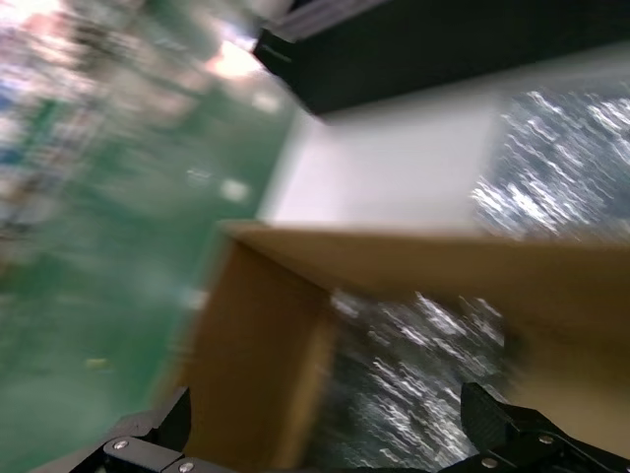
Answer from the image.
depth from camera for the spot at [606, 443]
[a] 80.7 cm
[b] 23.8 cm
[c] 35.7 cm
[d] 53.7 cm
b
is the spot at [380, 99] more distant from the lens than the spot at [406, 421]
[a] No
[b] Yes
b
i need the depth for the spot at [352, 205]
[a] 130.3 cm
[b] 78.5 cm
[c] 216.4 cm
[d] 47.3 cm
d
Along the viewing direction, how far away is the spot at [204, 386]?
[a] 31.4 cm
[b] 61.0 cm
a
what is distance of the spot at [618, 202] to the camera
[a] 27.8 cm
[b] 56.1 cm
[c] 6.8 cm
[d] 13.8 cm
a
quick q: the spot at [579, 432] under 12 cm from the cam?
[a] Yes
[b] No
b
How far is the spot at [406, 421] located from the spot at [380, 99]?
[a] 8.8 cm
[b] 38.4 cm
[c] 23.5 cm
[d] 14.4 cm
b
